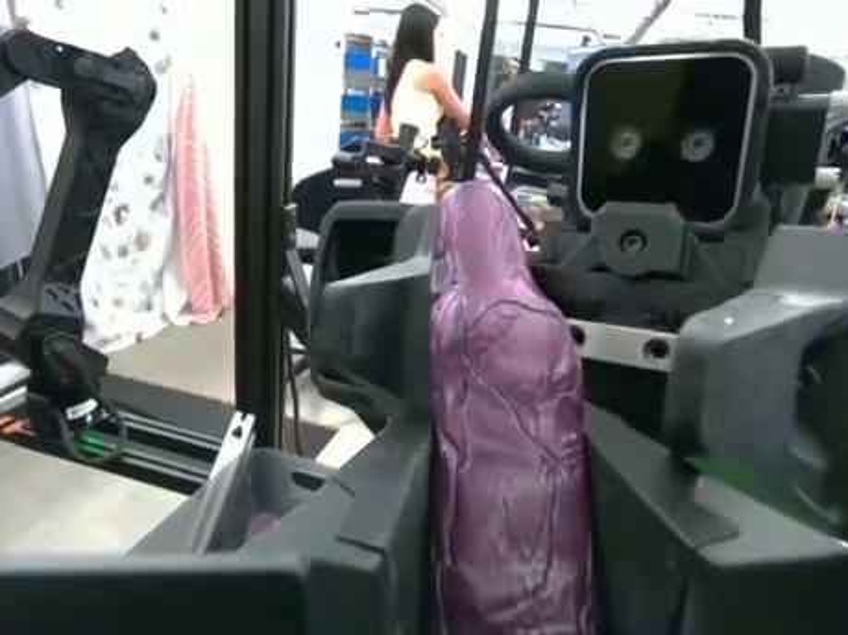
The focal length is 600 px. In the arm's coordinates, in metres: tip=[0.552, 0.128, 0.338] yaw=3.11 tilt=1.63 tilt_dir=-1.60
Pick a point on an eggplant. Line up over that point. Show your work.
Eggplant: at (507, 416)
Spot straight below the gripper: (483, 434)
Offset right in the picture ≈ 0.001 m
Offset up in the picture ≈ -0.017 m (measured in the arm's xy plane; from this camera angle, the point appears above the landing spot)
Picture right, in the arm's axes = (cos(yaw), sin(yaw)) = (cos(3.11), sin(3.11)) = (-1.000, 0.032)
Picture up, in the arm's axes = (-sin(yaw), cos(yaw)) = (-0.032, -1.000)
Move = offset right · picture right + offset up · picture up = 0.001 · (-1.000, 0.032) + (-0.017) · (-0.032, -1.000) = (0.000, 0.017) m
Goal = tip + move = (0.552, 0.128) + (0.000, 0.017) = (0.552, 0.145) m
Length of the move = √(0.000² + 0.017²) = 0.017 m
Lined up already (within 0.02 m)? 0.017 < 0.02, so yes
